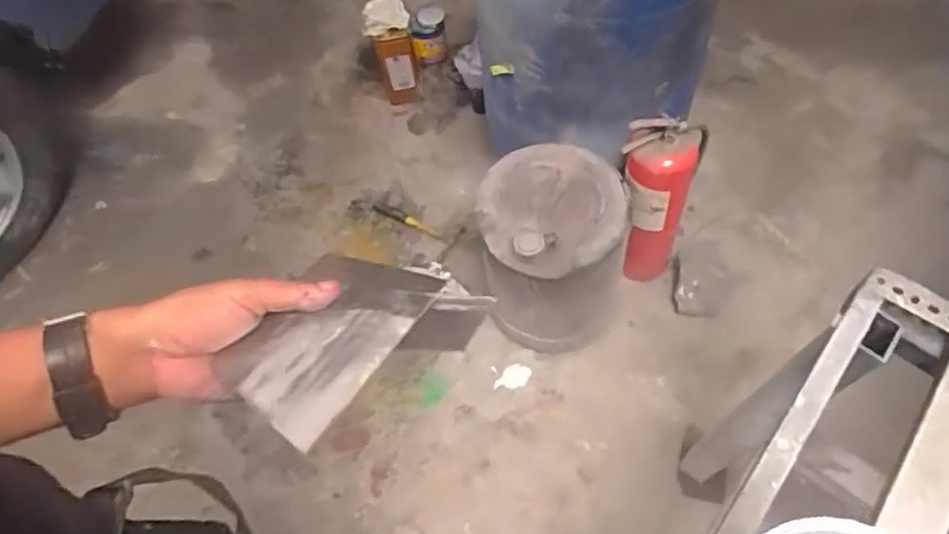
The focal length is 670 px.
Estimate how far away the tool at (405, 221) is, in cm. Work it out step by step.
Opposite edges: (372, 204), (444, 237)
Real span parallel to the image plane ≈ 22.4 cm
Apparent span = √((444 - 372)² + (237 - 204)²) = 79 px
Distance from the camera = focal length · real span / apparent span = 670 · 22.4 / 79 = 190.0 cm
